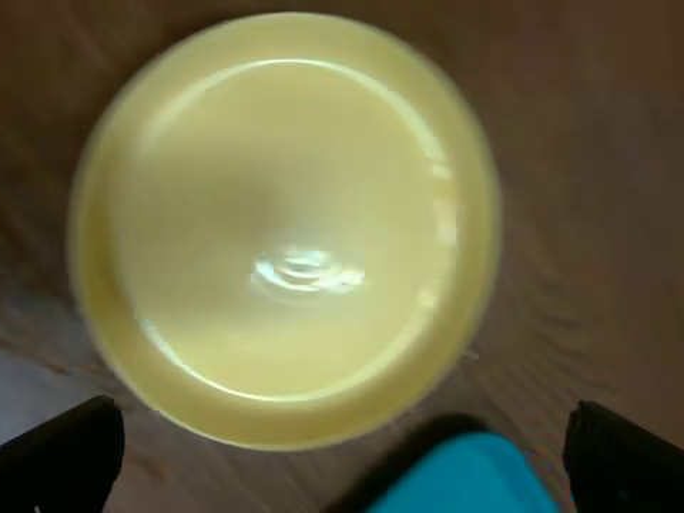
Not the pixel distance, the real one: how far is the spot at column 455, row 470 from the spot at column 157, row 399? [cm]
17.6 cm
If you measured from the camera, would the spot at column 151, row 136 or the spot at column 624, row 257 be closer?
The spot at column 151, row 136
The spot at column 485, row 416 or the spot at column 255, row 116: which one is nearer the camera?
The spot at column 255, row 116
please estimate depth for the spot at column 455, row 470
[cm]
27.1 cm
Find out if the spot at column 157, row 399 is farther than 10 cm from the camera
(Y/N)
Y
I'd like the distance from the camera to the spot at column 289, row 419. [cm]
21.7 cm
